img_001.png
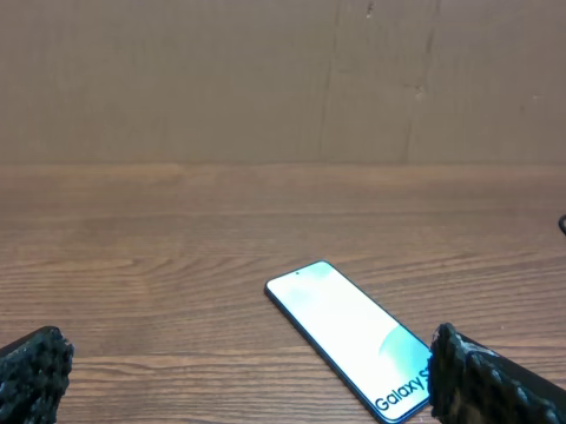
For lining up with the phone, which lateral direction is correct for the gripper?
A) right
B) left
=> A) right
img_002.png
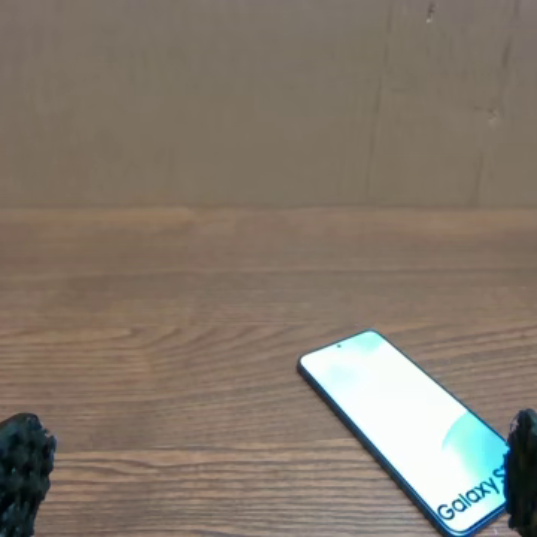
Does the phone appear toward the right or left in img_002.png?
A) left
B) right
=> B) right
